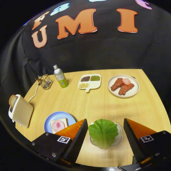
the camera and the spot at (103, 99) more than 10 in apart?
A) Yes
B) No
A) Yes
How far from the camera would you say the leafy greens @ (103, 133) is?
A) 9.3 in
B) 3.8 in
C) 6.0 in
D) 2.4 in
A) 9.3 in
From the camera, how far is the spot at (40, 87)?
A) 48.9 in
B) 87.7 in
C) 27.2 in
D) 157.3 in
C) 27.2 in
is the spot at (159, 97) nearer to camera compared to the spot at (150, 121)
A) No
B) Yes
A) No
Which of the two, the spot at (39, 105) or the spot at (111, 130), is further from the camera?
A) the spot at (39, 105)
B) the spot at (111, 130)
A) the spot at (39, 105)
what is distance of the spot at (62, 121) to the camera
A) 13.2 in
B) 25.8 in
A) 13.2 in
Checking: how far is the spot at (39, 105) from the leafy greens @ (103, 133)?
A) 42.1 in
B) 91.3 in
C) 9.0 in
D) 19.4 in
D) 19.4 in
